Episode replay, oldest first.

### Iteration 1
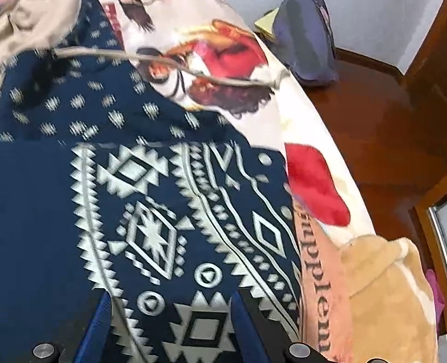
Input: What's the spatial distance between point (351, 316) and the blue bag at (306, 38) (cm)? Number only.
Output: 120.7
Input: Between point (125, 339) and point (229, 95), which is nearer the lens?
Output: point (125, 339)
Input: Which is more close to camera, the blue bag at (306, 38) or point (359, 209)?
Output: point (359, 209)
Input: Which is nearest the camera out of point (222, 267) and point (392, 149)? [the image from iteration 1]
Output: point (222, 267)

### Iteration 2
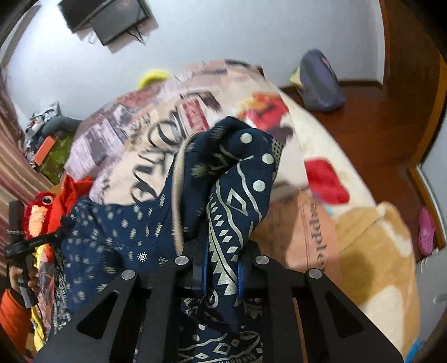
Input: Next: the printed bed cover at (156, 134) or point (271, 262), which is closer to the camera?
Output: point (271, 262)

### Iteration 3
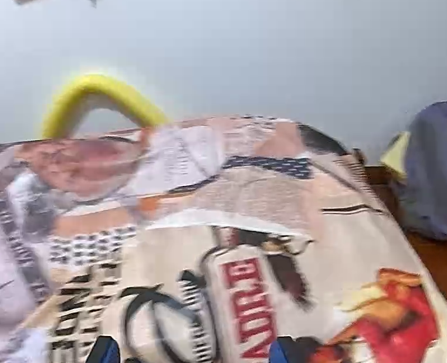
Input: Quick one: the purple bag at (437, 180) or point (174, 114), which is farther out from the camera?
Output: point (174, 114)
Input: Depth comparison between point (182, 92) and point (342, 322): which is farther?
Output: point (182, 92)
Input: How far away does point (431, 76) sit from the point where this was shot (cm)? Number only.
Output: 115.0

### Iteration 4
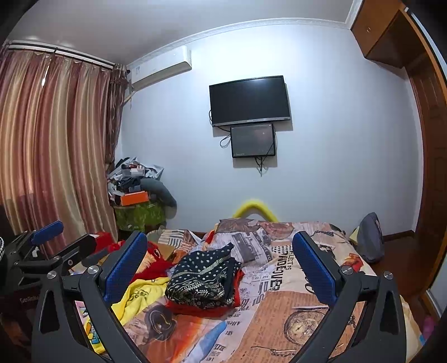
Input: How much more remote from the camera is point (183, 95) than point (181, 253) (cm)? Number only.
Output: 64.4
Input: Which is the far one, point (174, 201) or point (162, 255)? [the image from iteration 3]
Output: point (174, 201)
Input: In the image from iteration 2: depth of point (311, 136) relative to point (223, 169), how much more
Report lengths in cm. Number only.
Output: 15.9
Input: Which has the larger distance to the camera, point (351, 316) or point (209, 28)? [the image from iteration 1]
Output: point (209, 28)
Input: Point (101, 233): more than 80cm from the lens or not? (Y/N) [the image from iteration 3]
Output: N
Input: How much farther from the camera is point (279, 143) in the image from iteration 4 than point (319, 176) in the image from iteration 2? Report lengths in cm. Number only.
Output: 122.6
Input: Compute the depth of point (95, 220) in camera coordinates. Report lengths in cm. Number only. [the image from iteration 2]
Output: 21.9
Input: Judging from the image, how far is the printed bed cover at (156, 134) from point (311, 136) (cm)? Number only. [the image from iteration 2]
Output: 32.4
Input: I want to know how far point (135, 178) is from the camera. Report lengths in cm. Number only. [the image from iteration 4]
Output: 159.9
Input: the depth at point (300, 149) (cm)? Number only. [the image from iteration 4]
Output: 140.6
